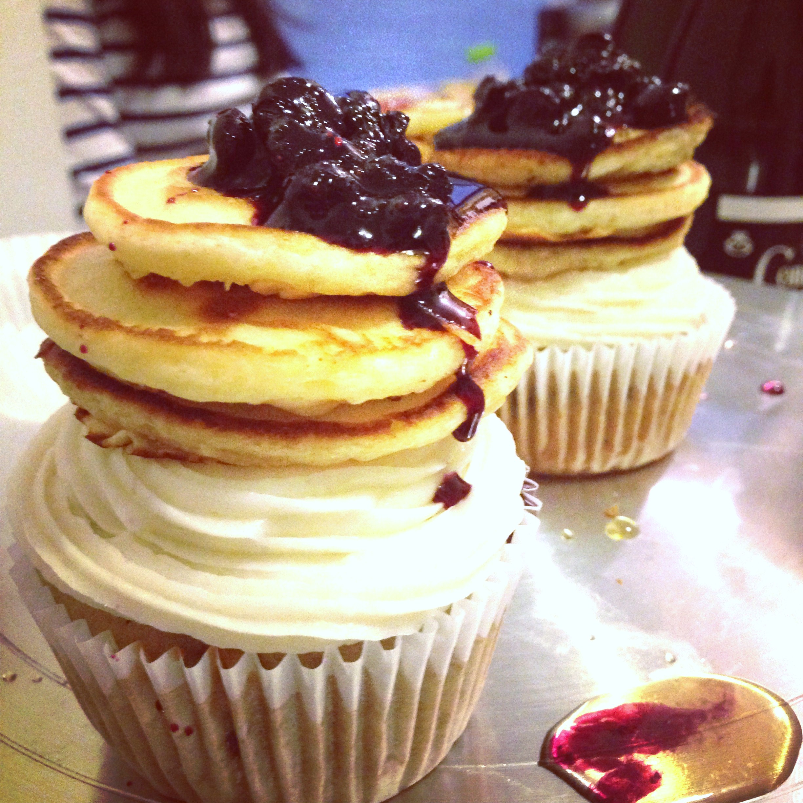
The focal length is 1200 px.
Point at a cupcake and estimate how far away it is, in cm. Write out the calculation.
Position in the image: (597, 252)
Opposite edges: (572, 47), (623, 467)
Size in pixels = √((623 − 572)² + (467 − 47)²) = 423 px
Real size ≈ 9.3 cm
Distance from the camera = focal length × real size ÷ size in pixels = 1200 × 9.3 ÷ 423 = 26.4 cm
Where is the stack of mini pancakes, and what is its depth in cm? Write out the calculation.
Position in the image: (250, 346)
Opposite edges: (34, 298), (520, 370)
Size in pixels = √((520 − 34)² + (370 − 298)²) = 491 px
Real size ≈ 6.7 cm
Distance from the camera = focal length × real size ÷ size in pixels = 1200 × 6.7 ÷ 491 = 16.4 cm
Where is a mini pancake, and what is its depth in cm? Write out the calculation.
Position in the image: (273, 425)
Opposite edges: (84, 422), (502, 401)
Size in pixels = √((502 − 84)² + (422 − 401)²) = 419 px
Real size ≈ 5.8 cm
Distance from the camera = focal length × real size ÷ size in pixels = 1200 × 5.8 ÷ 419 = 16.6 cm
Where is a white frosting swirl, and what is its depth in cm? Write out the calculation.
Position in the image: (266, 539)
Opposite edges: (17, 531), (503, 543)
Size in pixels = √((503 − 17)² + (543 − 531)²) = 486 px
Real size ≈ 6.8 cm
Distance from the camera = focal length × real size ÷ size in pixels = 1200 × 6.8 ÷ 486 = 16.8 cm
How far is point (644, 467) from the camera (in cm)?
29.2
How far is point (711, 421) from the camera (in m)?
0.314
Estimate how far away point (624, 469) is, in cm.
29.0
